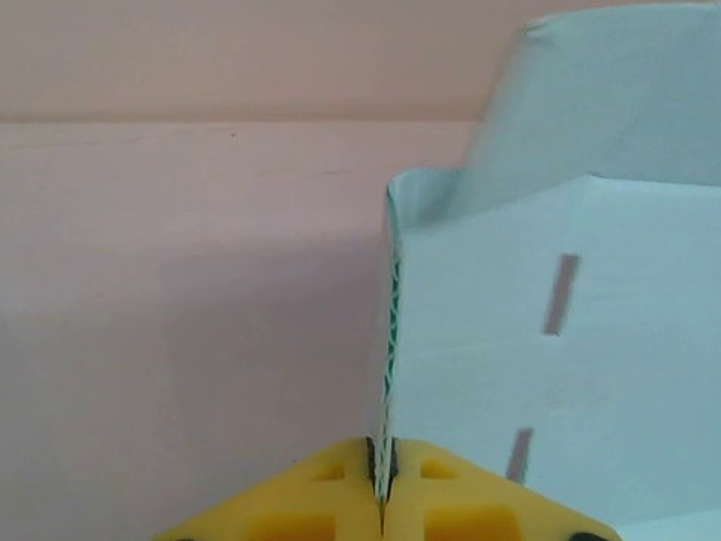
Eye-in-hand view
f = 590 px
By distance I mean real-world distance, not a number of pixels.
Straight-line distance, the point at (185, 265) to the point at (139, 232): 37 mm.
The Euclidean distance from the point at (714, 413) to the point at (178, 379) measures 188 mm.
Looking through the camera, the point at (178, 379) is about 241 mm away.
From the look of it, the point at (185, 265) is 293 mm from the camera.
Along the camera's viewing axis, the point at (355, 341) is 266 mm out.
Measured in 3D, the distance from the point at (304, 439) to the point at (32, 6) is 300 mm.
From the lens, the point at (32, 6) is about 343 mm away.
